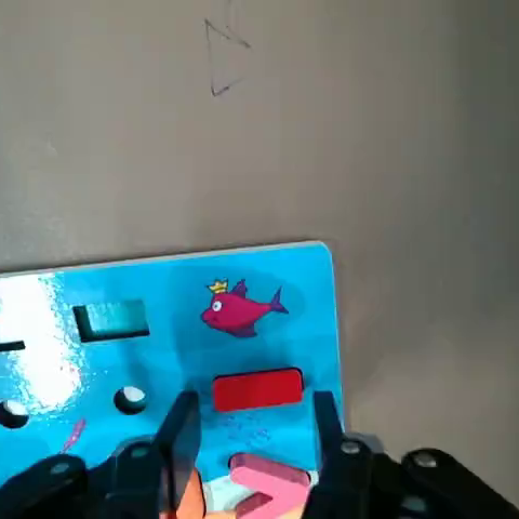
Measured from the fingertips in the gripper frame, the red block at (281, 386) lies 0.9 cm right, 0.7 cm up and 0.3 cm forward.
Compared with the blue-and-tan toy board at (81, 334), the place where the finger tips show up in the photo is lower.
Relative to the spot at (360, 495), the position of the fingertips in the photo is higher.
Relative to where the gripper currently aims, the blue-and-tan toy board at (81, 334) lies 6.5 cm left and 2.8 cm up.
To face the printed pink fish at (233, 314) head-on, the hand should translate 0.9 cm left and 3.5 cm up.
